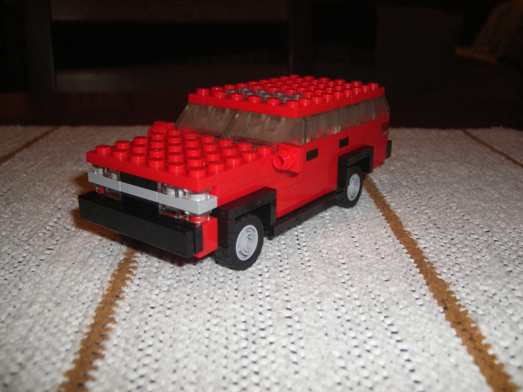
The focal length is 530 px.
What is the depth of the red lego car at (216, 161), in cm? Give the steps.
Opposite edges: (123, 234), (382, 87)
Real size ≈ 11.6 cm
Apparent size = sqrt((382 - 123)^2 + (234 - 87)^2) = 298 px
Depth = focal length * real size / apparent size = 530 * 11.6 / 298 = 20.6 cm
